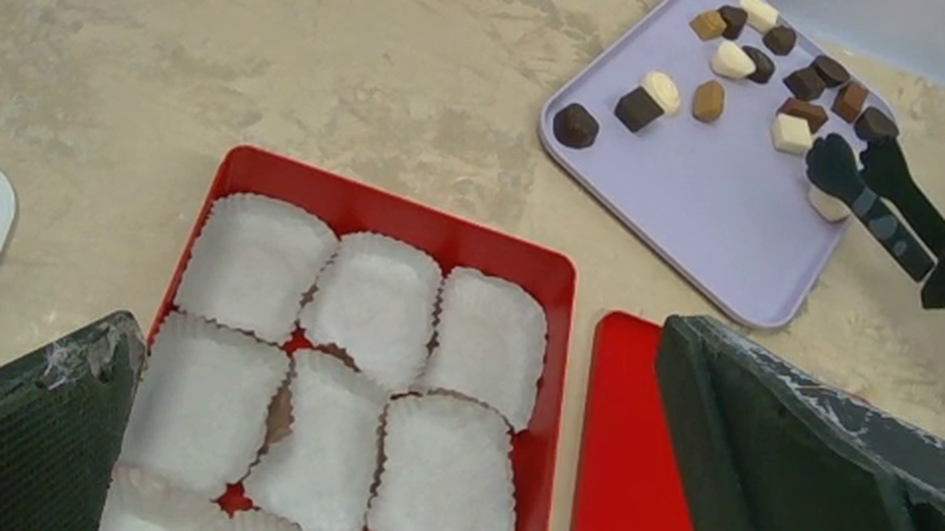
Input: On which side, left or right, of the fingers is the red box at pixel 353,205?
A. left
B. right
Output: A. left
Input: How far does the hand need to go straight ahead to be even with the red box at pixel 353,205?
A. 0.231 meters
B. 0.150 meters
Output: A. 0.231 meters
